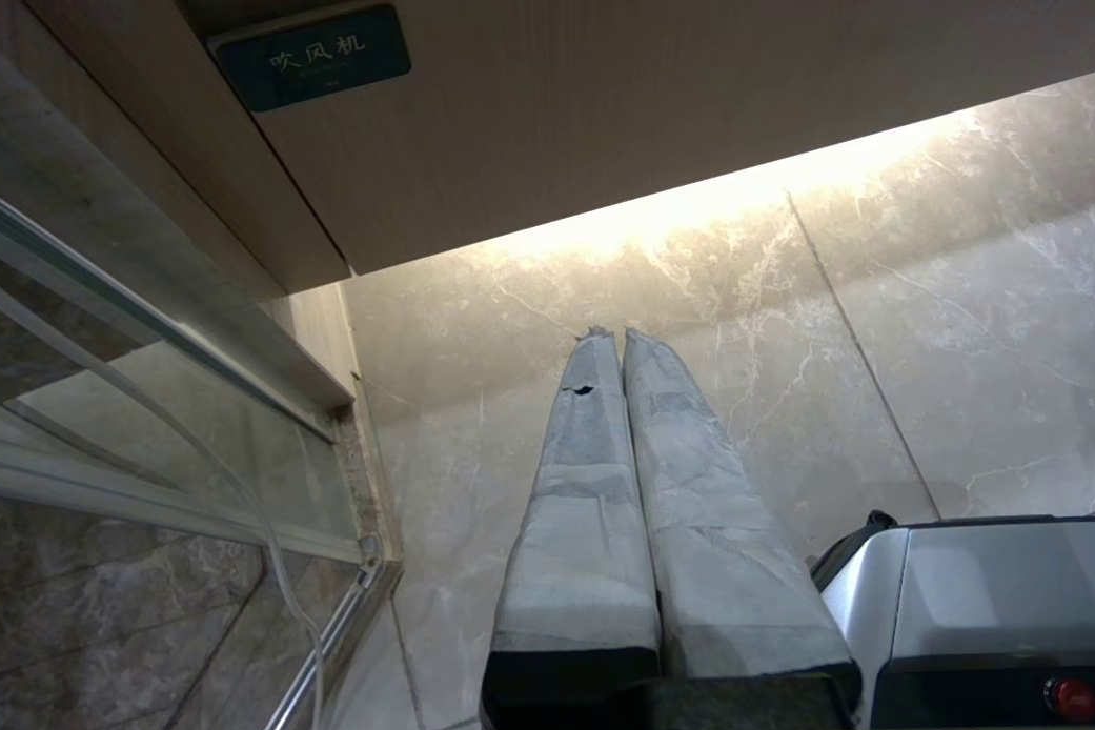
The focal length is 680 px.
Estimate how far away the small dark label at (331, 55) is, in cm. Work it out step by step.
Actual span ≈ 9.7 cm
Edges: (230, 81), (401, 38)
Span in pixels = sqrt((401 - 230)^2 + (81 - 38)^2) = 176 px
Depth = focal length * actual span / span in pixels = 680 * 9.7 / 176 = 37.5 cm
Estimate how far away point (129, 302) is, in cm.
38.5
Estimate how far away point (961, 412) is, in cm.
77.4
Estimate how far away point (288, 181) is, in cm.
46.6
